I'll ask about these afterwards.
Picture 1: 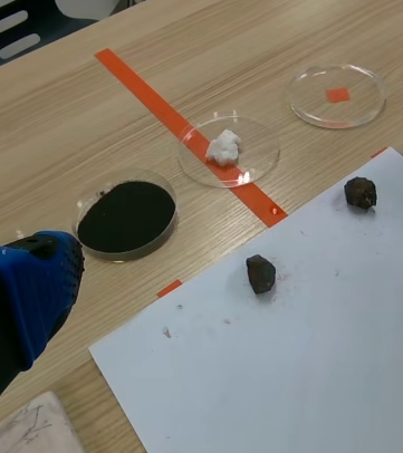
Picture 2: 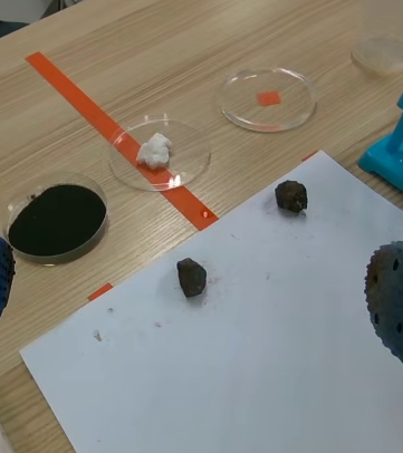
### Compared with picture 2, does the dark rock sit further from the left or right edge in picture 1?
left

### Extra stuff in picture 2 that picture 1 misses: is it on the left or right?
right

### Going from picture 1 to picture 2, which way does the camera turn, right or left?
right

